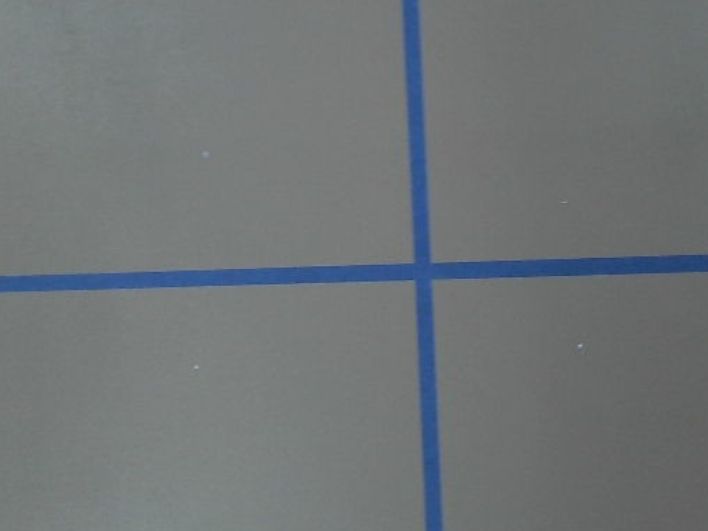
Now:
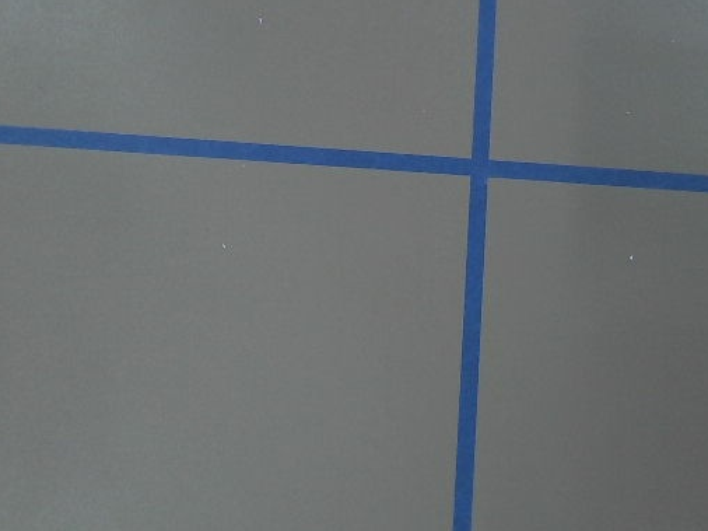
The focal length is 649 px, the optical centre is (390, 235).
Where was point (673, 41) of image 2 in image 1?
[605, 125]
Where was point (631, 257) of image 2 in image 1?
[578, 343]
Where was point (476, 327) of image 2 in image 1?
[433, 422]
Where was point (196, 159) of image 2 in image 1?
[164, 289]
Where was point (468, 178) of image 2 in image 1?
[412, 282]
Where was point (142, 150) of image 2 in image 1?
[117, 286]
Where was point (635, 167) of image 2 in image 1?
[576, 255]
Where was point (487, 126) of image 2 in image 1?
[427, 231]
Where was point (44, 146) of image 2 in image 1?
[35, 291]
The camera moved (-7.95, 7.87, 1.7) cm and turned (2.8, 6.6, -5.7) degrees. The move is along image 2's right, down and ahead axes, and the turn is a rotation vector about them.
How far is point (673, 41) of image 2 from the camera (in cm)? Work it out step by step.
In image 1: (605, 125)
Lens distortion: small
Corrected for the turn = (605, 125) rotated by (-2.8, -6.6, 5.7) degrees = (532, 178)
Shift in x = 532 − 673 = -141 px
Pixels from centre = 532 − 390 = 142 px
Depth = (focal length × move right − pixels from centre × move ahead) ÷ shift = (649 × (-7.95) − 142 × 1.7) ÷ (-141) = (-5159.55 − 241.4) ÷ (-141) = -5400.95 ÷ (-141) = 38.3 cm
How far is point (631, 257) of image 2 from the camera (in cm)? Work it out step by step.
In image 1: (578, 343)
Lens distortion: small
Corrected for the turn = (578, 343) rotated by (-2.8, -6.6, 5.7) degrees = (488, 387)
Shift in x = 488 − 631 = -143 px
Pixels from centre = 488 − 390 = 98 px
Depth = (focal length × move right − pixels from centre × move ahead) ÷ shift = (649 × (-7.95) − 98 × 1.7) ÷ (-143) = (-5159.55 − 166.6) ÷ (-143) = -5326.15 ÷ (-143) = 37.2 cm
